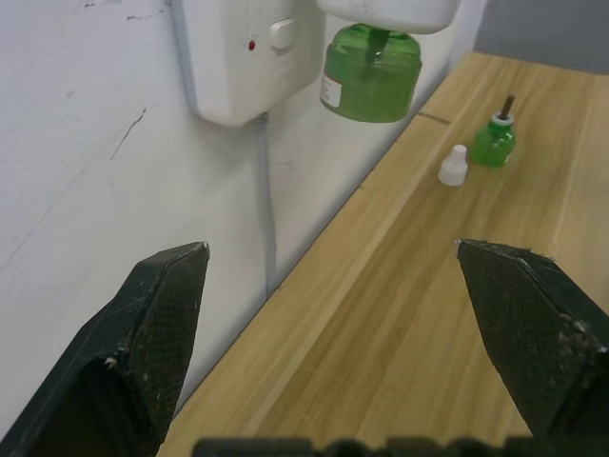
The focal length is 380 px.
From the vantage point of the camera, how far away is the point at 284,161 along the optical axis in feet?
0.876

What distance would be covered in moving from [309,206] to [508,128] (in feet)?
0.810

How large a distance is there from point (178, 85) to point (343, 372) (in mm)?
215

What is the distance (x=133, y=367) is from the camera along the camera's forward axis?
6.1 cm

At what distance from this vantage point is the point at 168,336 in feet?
0.239

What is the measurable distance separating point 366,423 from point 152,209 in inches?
7.51

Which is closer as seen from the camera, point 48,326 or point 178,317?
point 178,317

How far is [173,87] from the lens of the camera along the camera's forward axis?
169mm

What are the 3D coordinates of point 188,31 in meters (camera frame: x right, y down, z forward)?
(-0.047, -0.079, 0.153)

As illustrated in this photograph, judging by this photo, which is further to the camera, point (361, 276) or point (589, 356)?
point (361, 276)

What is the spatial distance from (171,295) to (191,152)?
0.131 meters

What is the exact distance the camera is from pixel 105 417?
0.195 ft

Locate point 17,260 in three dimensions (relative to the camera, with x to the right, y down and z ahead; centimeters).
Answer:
(-10.5, 1.3, 13.6)

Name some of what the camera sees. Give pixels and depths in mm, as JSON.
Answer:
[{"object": "white cap", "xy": [454, 166], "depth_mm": 403}, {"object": "green liquid bottle", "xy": [372, 72], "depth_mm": 163}]

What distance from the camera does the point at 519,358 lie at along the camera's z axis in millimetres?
75

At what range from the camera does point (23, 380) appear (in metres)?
0.153

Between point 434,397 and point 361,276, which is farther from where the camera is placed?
point 361,276

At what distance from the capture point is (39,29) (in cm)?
11.7
